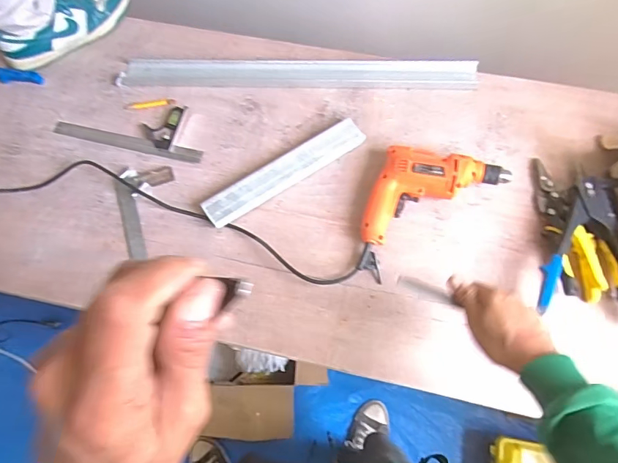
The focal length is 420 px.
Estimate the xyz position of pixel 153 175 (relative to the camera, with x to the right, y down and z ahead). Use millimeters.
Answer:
(-279, -101, 758)

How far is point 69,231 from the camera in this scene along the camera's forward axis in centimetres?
73.7

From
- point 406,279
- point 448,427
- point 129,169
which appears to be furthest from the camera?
point 448,427

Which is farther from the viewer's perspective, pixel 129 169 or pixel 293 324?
pixel 129 169

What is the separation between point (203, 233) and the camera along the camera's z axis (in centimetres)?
73.0

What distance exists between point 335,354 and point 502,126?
518mm

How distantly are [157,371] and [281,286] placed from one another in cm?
51.6

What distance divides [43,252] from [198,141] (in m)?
0.331

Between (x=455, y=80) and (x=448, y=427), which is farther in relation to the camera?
(x=448, y=427)

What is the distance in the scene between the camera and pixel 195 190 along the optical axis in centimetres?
75.7

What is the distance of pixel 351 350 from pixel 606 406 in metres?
0.350

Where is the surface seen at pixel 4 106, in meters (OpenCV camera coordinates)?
(-0.592, -0.243, 0.820)

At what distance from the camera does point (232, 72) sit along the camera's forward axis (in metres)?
0.829

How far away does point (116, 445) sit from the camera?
172mm

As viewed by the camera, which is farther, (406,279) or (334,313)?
(334,313)

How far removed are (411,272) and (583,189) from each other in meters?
0.303

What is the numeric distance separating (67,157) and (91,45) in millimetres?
251

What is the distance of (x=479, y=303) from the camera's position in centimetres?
51.5

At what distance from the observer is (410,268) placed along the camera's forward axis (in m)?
0.705

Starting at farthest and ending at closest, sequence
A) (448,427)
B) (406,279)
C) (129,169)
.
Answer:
(448,427), (129,169), (406,279)

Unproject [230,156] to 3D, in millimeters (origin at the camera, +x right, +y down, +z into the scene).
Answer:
(-145, -138, 776)

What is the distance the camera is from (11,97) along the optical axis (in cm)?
82.7

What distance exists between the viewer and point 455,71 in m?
0.814
